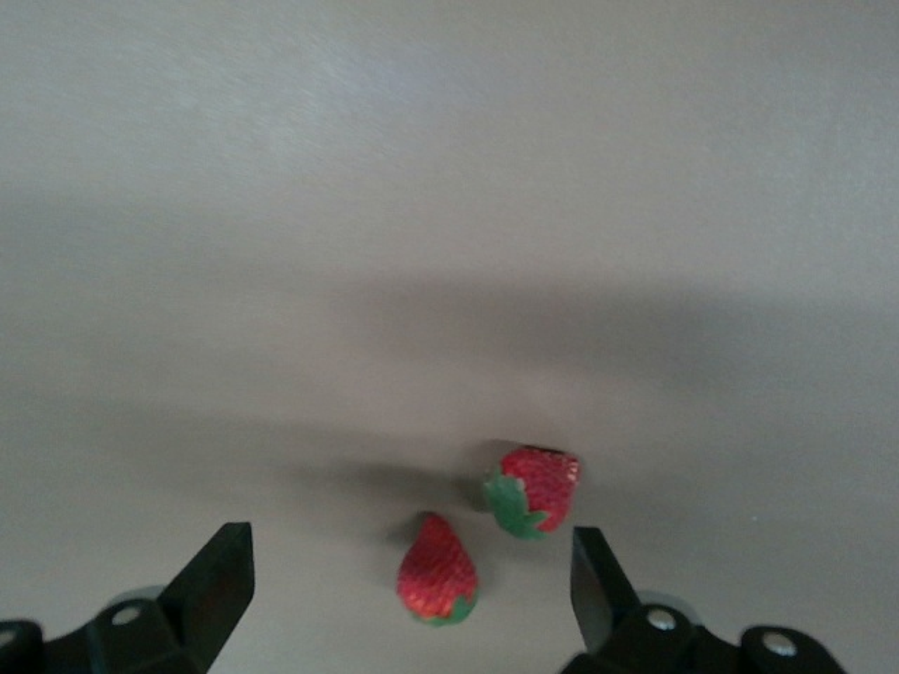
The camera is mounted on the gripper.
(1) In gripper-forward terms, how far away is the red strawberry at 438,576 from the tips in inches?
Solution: ~1.1 in
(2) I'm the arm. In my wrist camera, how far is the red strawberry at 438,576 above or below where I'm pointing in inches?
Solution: 1.1 in down
